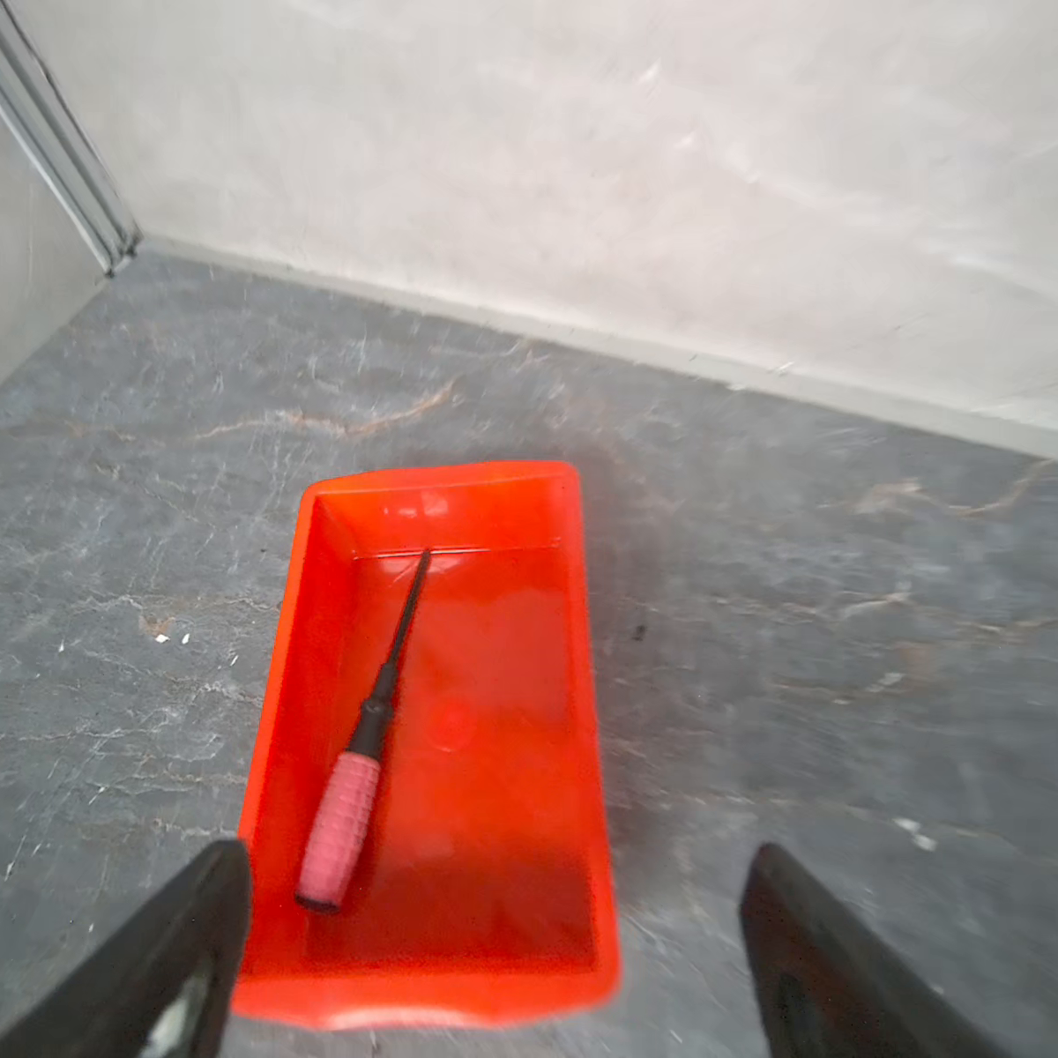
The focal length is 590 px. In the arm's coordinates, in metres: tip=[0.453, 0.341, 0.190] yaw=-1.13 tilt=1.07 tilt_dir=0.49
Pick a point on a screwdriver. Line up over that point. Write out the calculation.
Screwdriver: pixel (348, 799)
Where the gripper would land: (538, 921)
Error right in the image: about -0.077 m
Error up in the image: about 0.041 m
Image right, in the arm's axes = (cos(yaw), sin(yaw)) = (cos(-1.13), sin(-1.13)) = (0.427, -0.904)
Image up, in the arm's axes = (-sin(yaw), cos(yaw)) = (0.904, 0.427)
Move = error right * image right + error up * image up = -0.077 * (0.427, -0.904) + 0.041 * (0.904, 0.427) = (0.004, 0.087) m
Target = tip + move = (0.453, 0.341) + (0.004, 0.087) = (0.457, 0.428) m
Length of the move = sqrt(0.004^2 + 0.087^2) = 0.087 m
Lined up before moving (within 0.02 m)? 0.087 >= 0.02, so no
